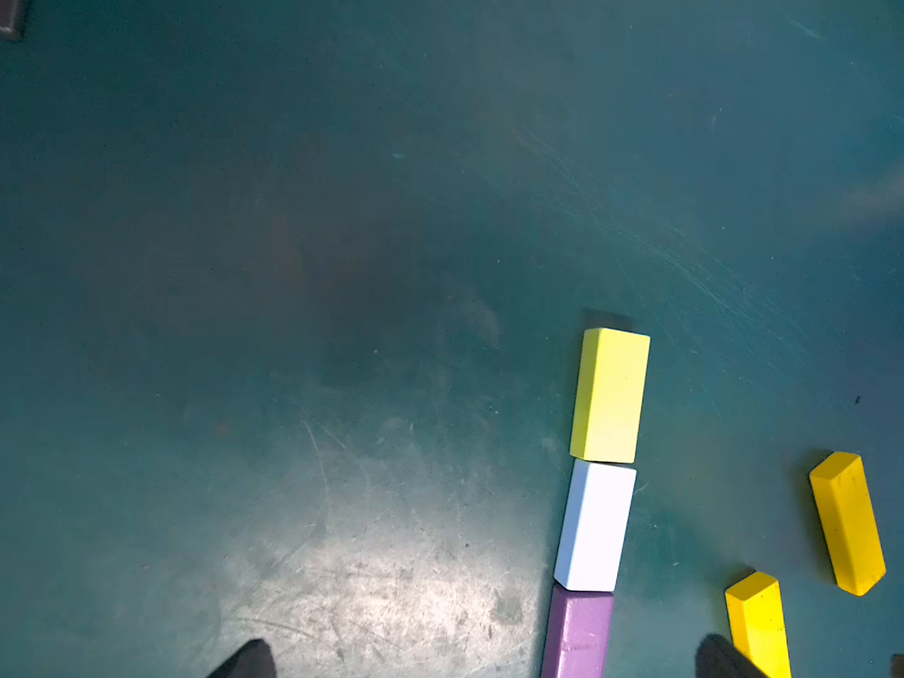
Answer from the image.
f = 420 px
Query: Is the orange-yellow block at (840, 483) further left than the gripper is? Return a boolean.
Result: False
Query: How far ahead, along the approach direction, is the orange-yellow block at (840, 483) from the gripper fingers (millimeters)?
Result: 149 mm.
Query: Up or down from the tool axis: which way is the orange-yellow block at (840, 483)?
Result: Down.
